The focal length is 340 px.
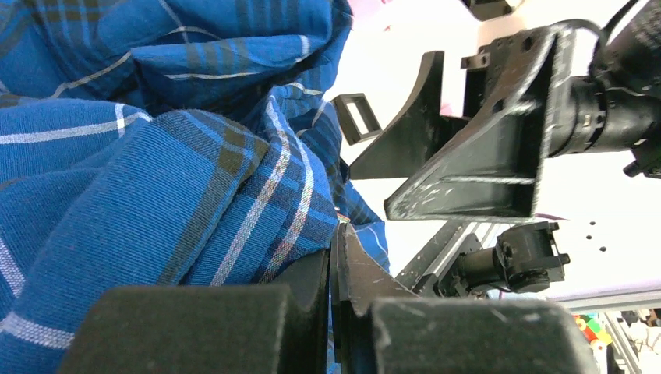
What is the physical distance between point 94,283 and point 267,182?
0.04 metres

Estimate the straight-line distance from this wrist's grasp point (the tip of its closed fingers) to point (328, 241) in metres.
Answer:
0.04

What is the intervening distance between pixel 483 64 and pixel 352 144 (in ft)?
0.86

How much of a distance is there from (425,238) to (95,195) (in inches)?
19.55

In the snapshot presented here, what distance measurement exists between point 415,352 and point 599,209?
845mm

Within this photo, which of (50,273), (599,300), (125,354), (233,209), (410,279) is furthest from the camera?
(599,300)

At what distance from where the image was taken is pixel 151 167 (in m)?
0.08

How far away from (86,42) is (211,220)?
176 millimetres

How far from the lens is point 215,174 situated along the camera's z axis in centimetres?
8.5

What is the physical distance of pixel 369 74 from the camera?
0.58 meters

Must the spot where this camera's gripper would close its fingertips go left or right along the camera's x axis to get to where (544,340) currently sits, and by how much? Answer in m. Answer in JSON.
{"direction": "right", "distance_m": 0.020}

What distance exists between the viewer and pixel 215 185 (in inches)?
3.32

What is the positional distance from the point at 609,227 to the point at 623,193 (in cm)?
32.3

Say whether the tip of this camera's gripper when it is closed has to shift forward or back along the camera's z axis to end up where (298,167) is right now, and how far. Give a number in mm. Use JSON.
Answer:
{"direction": "back", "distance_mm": 49}

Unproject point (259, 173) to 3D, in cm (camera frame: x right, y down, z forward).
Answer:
(-2.1, -0.4, 9.4)

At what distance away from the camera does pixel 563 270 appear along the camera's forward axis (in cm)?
43.9

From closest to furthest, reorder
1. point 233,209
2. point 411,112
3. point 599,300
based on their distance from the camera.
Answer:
point 233,209 → point 411,112 → point 599,300

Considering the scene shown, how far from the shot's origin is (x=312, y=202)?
10.1cm

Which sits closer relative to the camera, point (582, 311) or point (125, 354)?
point (125, 354)

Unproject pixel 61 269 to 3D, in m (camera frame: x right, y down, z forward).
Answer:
(-0.056, 0.017, 0.068)

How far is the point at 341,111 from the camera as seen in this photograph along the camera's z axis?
0.46 metres

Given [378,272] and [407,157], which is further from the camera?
[407,157]

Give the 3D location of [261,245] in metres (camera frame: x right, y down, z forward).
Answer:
(-0.020, 0.016, 0.091)

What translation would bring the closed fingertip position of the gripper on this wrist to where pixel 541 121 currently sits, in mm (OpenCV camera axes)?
(104, -53, 20)

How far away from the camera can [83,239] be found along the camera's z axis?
0.227ft

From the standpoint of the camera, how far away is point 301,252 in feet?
0.33

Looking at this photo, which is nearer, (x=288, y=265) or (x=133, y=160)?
(x=133, y=160)
